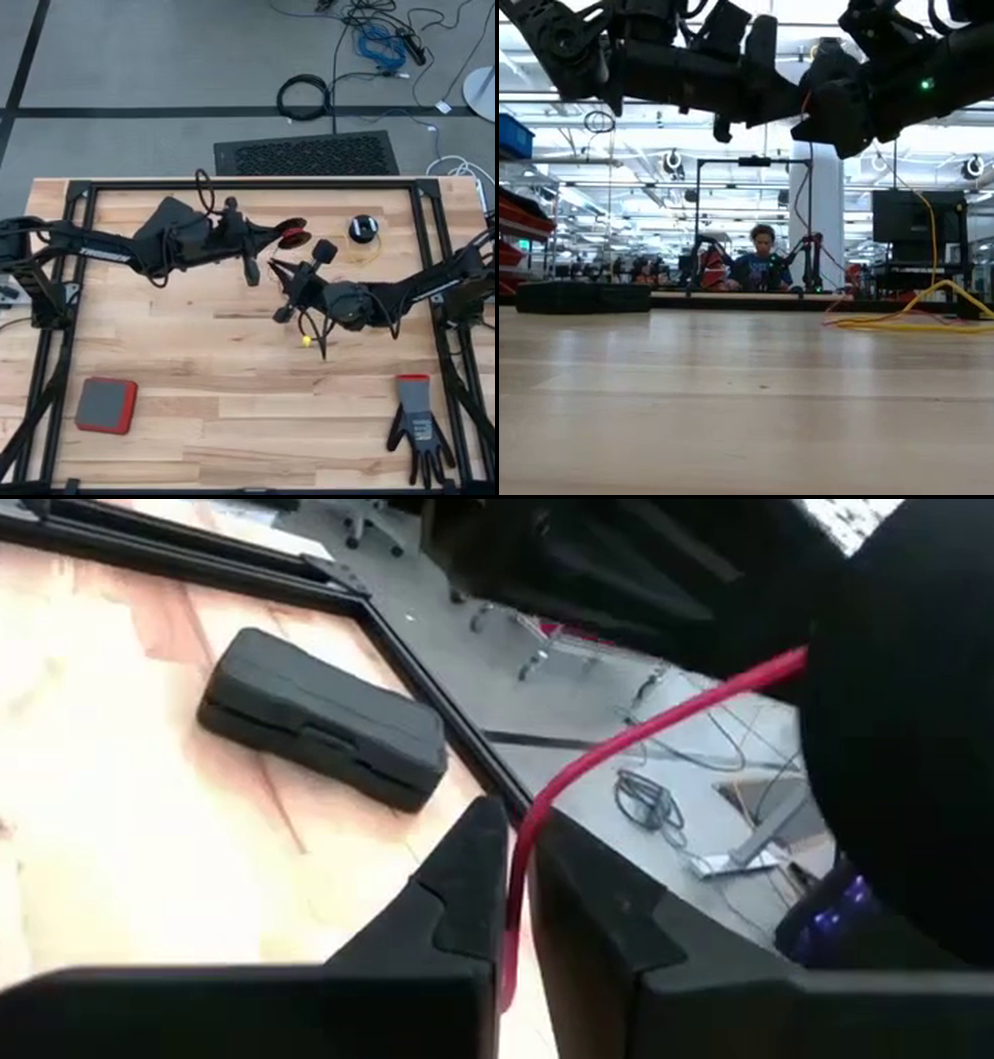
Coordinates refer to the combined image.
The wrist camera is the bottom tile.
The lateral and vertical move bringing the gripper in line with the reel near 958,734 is 4.7 cm right and 2.8 cm up.
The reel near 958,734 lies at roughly 7.4 cm from the camera.
